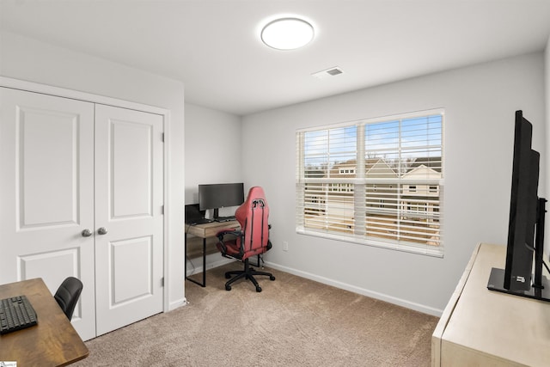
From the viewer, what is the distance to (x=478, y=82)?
2459 mm

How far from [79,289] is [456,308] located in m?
1.84

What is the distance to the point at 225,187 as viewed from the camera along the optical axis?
4109 mm

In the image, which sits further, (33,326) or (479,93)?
(479,93)

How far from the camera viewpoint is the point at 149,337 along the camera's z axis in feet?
7.79

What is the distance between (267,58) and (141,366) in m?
2.59

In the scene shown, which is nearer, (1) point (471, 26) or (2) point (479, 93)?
(1) point (471, 26)

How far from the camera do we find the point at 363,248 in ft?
10.6

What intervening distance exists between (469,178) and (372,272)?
141 centimetres

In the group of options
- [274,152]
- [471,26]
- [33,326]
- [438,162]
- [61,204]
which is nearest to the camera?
[33,326]

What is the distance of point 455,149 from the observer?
8.49 ft

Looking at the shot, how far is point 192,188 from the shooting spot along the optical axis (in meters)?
4.00

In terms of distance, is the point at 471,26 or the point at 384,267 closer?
the point at 471,26

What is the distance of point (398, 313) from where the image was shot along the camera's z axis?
2.79m

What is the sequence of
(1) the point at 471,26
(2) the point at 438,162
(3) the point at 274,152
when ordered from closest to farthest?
(1) the point at 471,26 < (2) the point at 438,162 < (3) the point at 274,152

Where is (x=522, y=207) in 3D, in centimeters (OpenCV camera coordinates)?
(106, 10, 119)

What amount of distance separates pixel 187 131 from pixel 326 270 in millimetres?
2672

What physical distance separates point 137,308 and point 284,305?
146 cm

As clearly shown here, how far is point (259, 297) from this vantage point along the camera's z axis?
317 centimetres

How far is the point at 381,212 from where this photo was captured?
315 centimetres

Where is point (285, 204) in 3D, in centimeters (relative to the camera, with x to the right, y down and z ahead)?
(16, 30, 401)

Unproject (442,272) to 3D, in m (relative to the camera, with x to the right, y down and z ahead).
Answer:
(1.63, 0.86, 2.70)

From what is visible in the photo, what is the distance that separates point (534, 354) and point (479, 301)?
41cm
